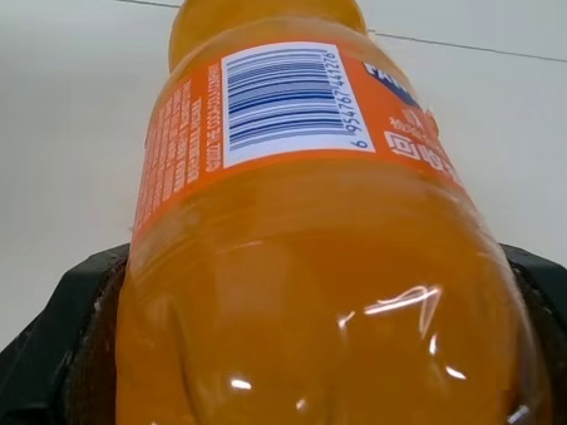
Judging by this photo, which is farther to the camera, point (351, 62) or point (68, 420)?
point (351, 62)

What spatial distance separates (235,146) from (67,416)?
42 millimetres

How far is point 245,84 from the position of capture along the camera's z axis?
0.079 meters

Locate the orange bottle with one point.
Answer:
(305,272)

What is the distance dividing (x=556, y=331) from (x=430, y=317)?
0.020m

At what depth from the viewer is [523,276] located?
3.13 inches

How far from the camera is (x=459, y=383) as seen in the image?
0.063 meters

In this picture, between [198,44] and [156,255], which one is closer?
[156,255]

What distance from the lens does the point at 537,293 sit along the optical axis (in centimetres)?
7.6

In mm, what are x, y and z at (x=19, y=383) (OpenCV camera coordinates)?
(-33, 21, 59)

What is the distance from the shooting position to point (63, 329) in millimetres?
66

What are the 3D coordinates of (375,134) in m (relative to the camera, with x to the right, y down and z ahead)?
(0.013, -0.011, 0.073)

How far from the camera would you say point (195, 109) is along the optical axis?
0.080m

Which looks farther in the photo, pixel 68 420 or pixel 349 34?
pixel 349 34

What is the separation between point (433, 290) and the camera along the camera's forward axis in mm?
64

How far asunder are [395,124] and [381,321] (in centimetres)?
3.0

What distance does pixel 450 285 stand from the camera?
64mm
